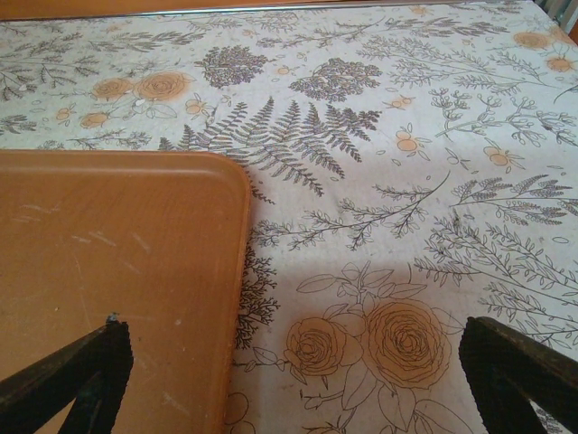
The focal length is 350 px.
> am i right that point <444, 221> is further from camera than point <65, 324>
Yep
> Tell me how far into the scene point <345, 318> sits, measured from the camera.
It's about 16 cm away.
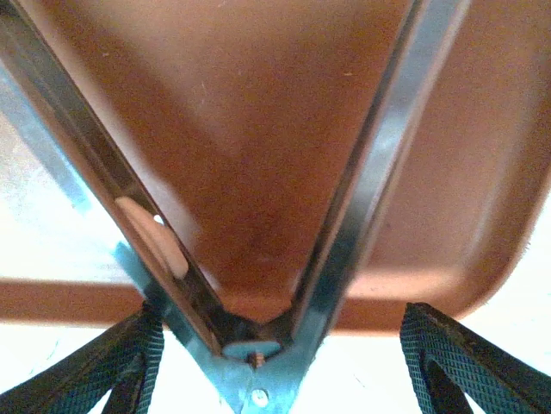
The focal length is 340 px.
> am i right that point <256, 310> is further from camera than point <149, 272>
Yep
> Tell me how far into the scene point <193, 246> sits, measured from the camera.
It's about 10 cm away.
